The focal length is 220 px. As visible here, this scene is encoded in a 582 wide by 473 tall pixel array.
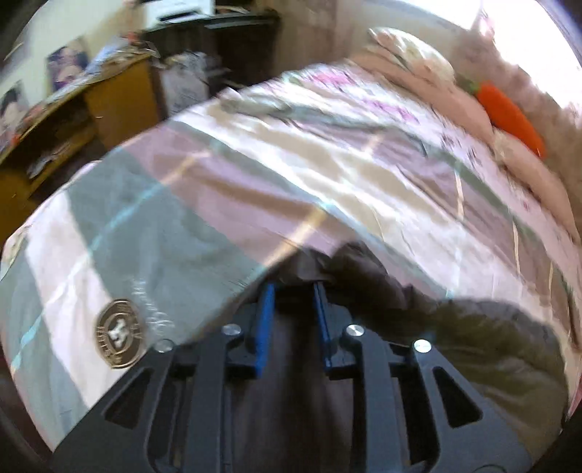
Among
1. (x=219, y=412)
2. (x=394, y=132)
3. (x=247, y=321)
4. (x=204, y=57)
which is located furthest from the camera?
(x=204, y=57)

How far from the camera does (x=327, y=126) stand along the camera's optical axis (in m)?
0.382

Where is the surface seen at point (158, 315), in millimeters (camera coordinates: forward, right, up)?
(186, -135, -85)

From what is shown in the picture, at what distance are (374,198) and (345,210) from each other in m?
0.051

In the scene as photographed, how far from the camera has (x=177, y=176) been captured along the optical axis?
0.931ft

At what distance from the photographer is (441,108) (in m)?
0.596

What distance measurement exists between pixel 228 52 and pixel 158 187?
137.4cm

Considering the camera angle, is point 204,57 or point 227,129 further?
point 204,57

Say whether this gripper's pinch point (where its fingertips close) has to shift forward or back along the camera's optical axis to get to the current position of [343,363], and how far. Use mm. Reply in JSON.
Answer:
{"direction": "back", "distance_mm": 67}

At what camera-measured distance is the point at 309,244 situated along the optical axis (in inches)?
9.63

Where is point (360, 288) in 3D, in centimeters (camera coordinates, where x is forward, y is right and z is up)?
(14.9, 4.9, -4.0)

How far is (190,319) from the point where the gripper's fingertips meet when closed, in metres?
0.127

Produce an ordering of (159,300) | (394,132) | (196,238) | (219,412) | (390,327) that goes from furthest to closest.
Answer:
(394,132)
(196,238)
(159,300)
(390,327)
(219,412)

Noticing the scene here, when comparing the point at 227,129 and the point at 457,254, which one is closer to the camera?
the point at 457,254

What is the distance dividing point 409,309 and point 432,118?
66.8cm

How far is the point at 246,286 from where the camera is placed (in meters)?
0.216

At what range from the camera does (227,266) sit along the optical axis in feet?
0.734

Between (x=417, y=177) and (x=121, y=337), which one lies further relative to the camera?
(x=417, y=177)

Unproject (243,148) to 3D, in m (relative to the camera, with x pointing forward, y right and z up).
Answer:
(0.324, -0.074, 0.128)

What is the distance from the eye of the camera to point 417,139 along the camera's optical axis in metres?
0.414

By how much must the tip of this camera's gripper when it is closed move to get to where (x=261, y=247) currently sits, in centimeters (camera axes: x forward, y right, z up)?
(10.7, -3.2, 1.8)

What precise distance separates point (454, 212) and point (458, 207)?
2.2 cm

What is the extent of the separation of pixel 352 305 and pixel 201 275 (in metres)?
0.152

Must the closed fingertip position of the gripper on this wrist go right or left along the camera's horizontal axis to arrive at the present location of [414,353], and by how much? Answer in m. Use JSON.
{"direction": "right", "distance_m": 0.042}

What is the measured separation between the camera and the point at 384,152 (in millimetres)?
358

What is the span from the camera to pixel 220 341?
6.7 centimetres

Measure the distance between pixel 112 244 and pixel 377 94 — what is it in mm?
733
